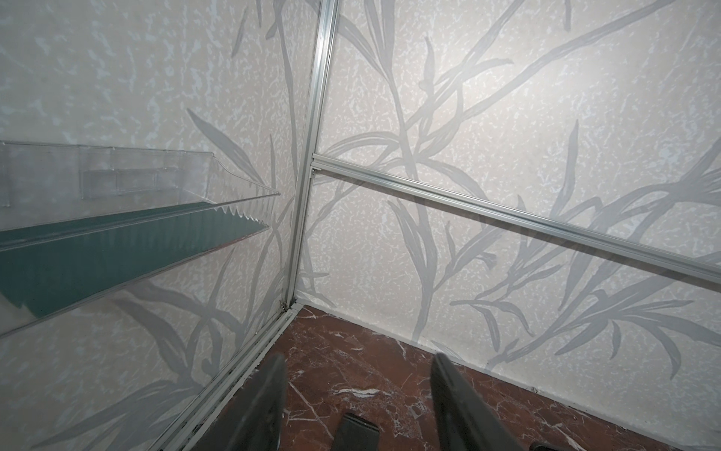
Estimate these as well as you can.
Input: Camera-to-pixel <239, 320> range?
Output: 22.4 in.
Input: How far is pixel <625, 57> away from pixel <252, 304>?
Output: Somewhere around 35.9 in.
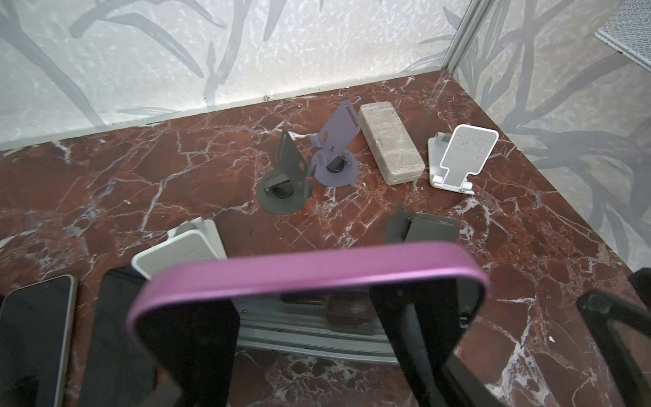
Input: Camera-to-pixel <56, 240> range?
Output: 12.4 in.
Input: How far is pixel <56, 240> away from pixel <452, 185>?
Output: Somewhere around 23.6 in.
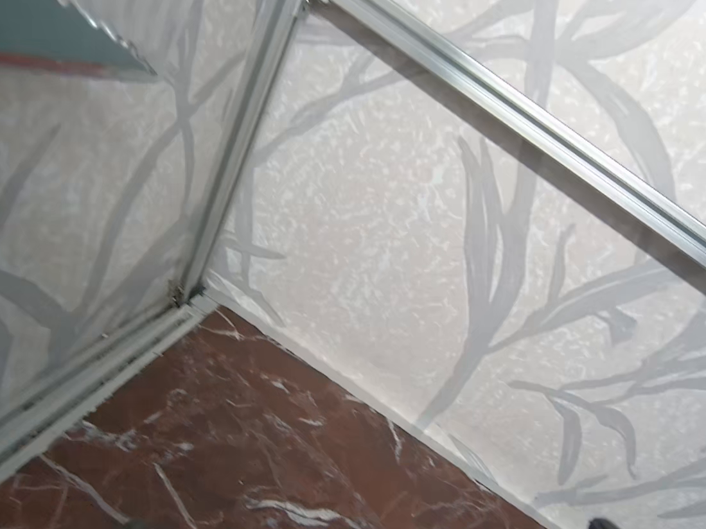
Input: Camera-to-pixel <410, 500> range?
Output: 19.5 in.
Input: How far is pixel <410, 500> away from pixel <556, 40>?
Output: Somewhere around 19.4 in.
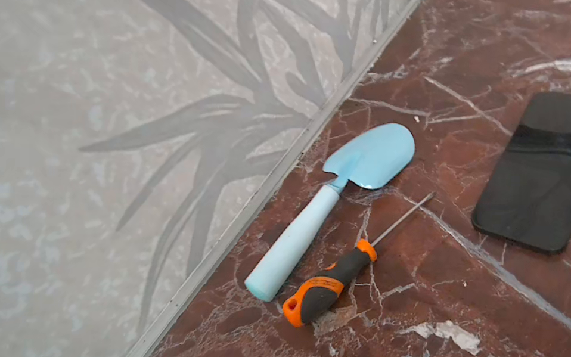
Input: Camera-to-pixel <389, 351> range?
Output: 10.0 in.
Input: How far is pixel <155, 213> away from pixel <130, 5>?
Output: Somewhere around 6.7 in.
